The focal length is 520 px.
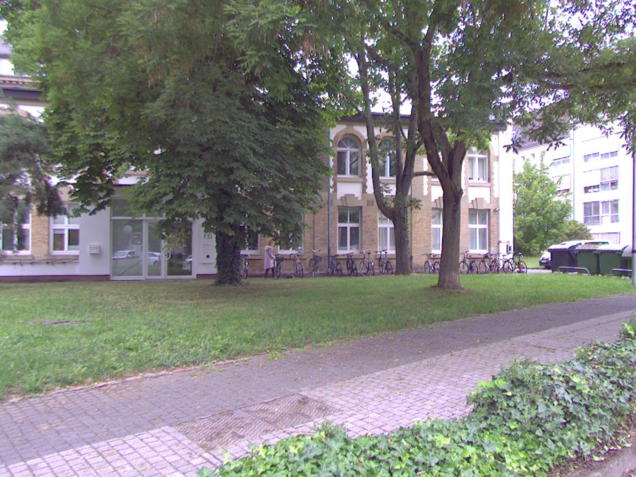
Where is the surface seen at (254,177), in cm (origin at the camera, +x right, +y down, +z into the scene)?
(-132, -124, 1101)

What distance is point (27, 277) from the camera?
2083cm

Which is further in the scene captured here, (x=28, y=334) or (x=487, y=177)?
(x=487, y=177)

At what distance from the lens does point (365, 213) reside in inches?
1009

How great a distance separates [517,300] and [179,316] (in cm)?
699

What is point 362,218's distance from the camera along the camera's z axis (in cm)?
2564

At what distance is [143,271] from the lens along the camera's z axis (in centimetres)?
2161

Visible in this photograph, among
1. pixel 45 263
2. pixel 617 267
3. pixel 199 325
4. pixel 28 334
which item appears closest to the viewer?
pixel 28 334

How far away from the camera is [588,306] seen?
10.4 meters

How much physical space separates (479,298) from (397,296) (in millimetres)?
1853

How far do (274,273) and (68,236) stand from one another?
29.7 feet

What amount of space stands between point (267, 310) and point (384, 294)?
340 centimetres

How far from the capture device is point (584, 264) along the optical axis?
861 inches

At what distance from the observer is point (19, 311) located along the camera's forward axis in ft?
35.8

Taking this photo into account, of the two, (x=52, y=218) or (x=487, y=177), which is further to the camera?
(x=487, y=177)

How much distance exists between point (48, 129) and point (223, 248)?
701 cm

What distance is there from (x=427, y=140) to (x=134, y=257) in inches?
652

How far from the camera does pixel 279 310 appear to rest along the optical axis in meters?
9.96

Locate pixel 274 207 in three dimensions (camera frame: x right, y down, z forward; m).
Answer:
(-1.08, -0.75, 13.00)

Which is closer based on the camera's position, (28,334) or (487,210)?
(28,334)

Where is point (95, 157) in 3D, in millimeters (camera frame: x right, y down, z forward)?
(-7536, -2631, 18033)

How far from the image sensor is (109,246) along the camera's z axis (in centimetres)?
2135

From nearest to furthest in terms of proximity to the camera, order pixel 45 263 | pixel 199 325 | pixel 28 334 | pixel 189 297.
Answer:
pixel 28 334 < pixel 199 325 < pixel 189 297 < pixel 45 263
